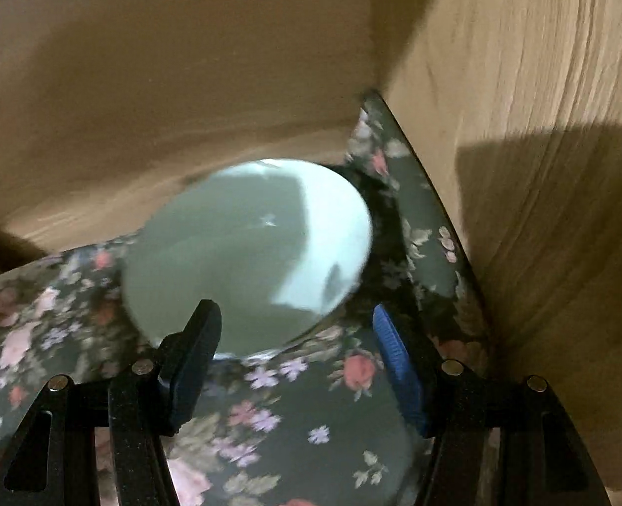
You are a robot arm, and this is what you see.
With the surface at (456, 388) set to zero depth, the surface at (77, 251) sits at 17 centimetres.
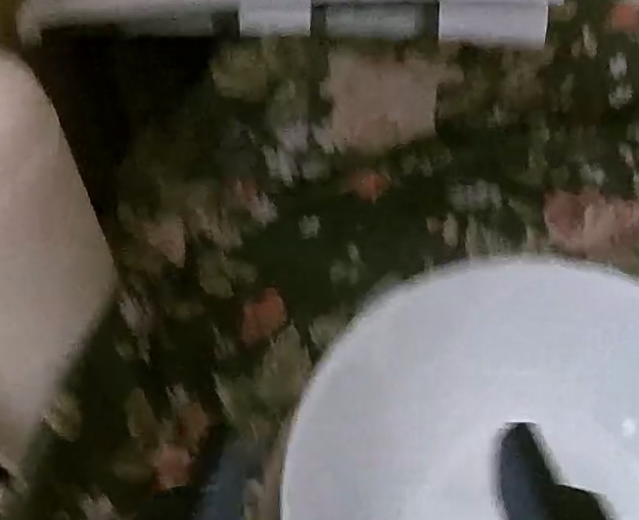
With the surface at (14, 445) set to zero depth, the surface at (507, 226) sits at 10 centimetres.
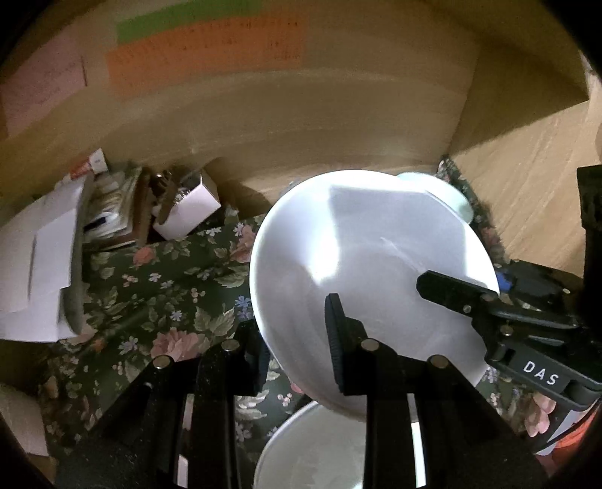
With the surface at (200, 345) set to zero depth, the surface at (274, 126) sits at 5 centimetres.
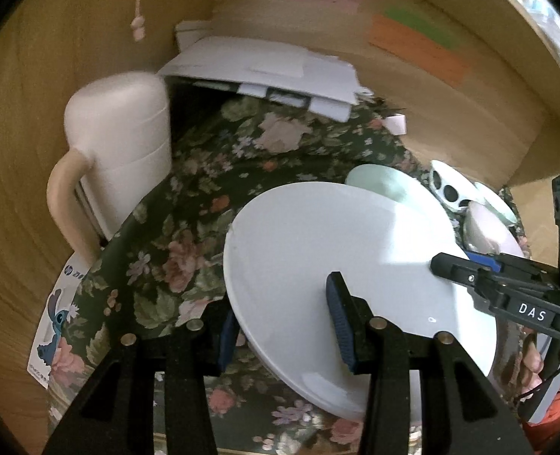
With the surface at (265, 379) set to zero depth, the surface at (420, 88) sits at 17 centimetres.
